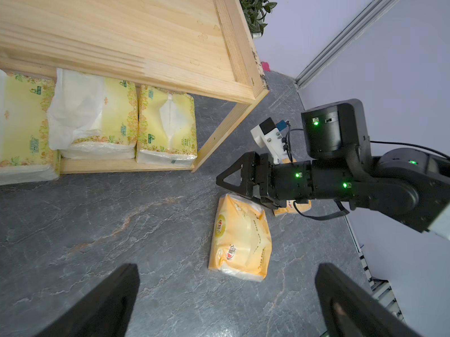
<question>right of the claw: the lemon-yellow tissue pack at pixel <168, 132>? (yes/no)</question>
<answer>No.</answer>
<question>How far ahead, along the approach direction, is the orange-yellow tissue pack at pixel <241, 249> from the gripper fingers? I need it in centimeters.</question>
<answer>Approx. 16 centimeters.</answer>
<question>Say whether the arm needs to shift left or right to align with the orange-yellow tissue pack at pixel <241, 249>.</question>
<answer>Right.</answer>
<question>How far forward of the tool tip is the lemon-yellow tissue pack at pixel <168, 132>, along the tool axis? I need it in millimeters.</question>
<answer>Approx. 238 millimeters.</answer>
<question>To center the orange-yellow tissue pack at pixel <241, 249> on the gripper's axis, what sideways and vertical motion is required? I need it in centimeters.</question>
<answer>3 centimeters right, 17 centimeters down.</answer>
